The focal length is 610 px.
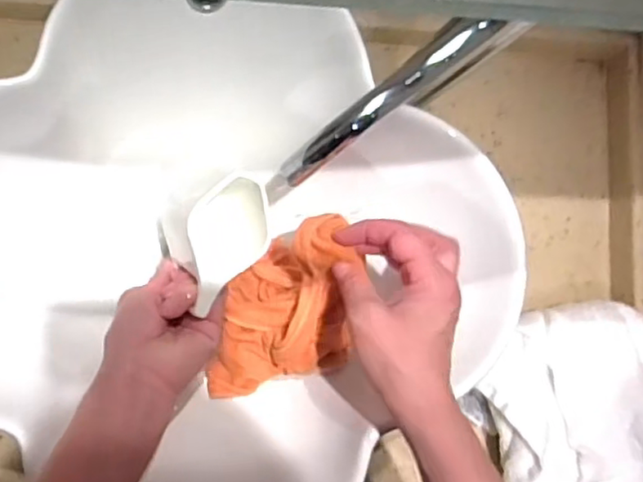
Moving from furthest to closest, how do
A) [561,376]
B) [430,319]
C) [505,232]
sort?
1. [561,376]
2. [505,232]
3. [430,319]

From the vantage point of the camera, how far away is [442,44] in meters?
0.422

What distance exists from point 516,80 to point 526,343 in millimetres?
301

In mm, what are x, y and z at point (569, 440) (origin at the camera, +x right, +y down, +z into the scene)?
(246, 205, 662)

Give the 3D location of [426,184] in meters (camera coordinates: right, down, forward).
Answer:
(0.084, -0.047, 0.549)

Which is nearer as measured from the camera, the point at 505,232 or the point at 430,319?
the point at 430,319

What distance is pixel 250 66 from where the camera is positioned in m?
0.555

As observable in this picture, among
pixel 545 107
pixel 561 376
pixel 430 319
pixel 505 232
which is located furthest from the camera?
pixel 545 107

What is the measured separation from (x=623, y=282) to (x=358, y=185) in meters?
0.373

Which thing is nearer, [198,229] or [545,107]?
[198,229]

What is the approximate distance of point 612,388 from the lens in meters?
0.673

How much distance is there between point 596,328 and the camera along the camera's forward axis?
26.94 inches

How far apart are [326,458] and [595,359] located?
12.87 inches

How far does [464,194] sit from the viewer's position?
0.537 m

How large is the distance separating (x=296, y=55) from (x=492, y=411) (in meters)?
0.409

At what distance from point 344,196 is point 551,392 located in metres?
0.296

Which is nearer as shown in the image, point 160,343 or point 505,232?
point 160,343

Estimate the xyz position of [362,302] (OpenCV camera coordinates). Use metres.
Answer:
(0.025, 0.043, 0.433)

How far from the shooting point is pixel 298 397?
557 millimetres

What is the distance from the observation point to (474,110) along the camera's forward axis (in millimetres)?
750

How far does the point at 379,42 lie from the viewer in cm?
69.2

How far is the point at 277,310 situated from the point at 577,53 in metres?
0.473

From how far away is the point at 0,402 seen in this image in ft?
1.414
